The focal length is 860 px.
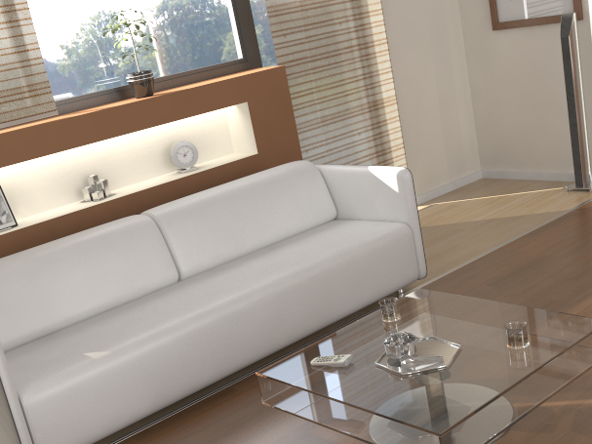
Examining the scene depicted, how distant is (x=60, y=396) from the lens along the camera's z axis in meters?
3.27

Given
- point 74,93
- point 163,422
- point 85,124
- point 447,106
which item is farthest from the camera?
point 447,106

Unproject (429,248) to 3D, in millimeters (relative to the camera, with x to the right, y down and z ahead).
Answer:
(810, 160, 5212)

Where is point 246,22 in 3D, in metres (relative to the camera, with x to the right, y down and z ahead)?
(-0.31, -1.25, 5.51)

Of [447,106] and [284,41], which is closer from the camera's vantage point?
[284,41]

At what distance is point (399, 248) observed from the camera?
14.3 feet

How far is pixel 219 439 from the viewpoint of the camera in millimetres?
3343

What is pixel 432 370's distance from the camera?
2.87 m

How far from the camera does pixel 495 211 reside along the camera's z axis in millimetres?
5725

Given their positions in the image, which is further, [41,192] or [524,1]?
[524,1]

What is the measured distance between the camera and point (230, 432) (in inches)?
133

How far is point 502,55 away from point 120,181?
9.75 feet

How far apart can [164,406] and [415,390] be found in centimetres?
126

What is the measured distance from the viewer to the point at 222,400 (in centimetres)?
369

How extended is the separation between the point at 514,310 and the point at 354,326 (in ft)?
2.04

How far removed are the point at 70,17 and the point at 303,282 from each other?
2064 mm

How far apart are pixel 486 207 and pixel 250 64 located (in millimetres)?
1849

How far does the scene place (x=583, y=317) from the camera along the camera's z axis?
3.04 metres

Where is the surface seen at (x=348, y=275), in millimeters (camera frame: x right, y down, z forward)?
(254, 259, 4152)

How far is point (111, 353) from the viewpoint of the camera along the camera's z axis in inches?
135

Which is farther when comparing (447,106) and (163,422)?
(447,106)

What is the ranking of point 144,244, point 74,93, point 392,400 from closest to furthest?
point 392,400 → point 144,244 → point 74,93

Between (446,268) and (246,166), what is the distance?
4.41 ft
